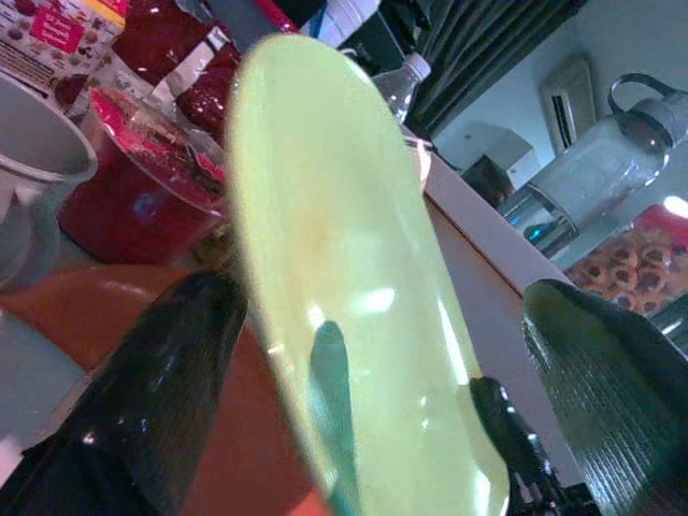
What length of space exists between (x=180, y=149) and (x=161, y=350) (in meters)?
0.324

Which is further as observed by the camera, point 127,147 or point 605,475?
point 127,147

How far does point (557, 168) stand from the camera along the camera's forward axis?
54.2 centimetres

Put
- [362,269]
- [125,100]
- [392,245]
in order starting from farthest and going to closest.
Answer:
[125,100] → [392,245] → [362,269]

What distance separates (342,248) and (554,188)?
1.497 feet

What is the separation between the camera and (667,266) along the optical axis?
48.5 centimetres

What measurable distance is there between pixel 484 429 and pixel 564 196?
0.397 metres

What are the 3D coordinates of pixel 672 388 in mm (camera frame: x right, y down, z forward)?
(45, 18, 61)

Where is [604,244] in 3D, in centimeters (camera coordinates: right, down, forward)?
(30.9, -1.7, 52.3)

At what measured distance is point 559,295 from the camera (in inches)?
3.47

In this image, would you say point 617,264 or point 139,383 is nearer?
point 139,383

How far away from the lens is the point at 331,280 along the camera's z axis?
0.475ft

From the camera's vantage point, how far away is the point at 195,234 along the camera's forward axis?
33.8cm

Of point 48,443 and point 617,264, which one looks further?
point 617,264

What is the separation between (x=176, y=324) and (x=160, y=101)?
353 mm

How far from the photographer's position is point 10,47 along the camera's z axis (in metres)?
0.289

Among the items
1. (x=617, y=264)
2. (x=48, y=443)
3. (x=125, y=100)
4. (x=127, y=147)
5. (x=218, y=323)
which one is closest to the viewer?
(x=48, y=443)

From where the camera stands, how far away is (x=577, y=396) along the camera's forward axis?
0.080 meters

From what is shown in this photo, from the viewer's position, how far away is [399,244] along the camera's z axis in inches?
8.16

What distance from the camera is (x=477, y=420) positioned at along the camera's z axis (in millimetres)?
209

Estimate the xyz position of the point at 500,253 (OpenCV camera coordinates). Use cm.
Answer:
(14.6, -0.5, 41.9)

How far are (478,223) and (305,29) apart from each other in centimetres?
32.0

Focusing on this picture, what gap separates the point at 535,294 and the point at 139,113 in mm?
335
